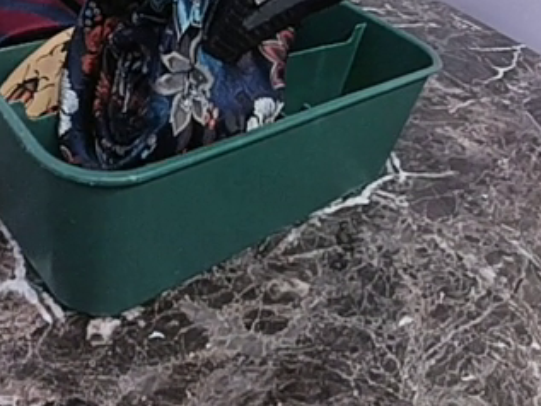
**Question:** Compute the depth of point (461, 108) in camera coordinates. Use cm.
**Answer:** 46.4 centimeters

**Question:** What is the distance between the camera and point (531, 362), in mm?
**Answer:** 261 millimeters

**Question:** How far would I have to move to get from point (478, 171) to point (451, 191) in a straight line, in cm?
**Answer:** 4.4 centimeters

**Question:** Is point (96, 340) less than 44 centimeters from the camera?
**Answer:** yes

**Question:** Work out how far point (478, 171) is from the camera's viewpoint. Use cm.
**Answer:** 39.2 centimeters

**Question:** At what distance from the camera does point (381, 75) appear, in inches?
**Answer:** 13.5 inches

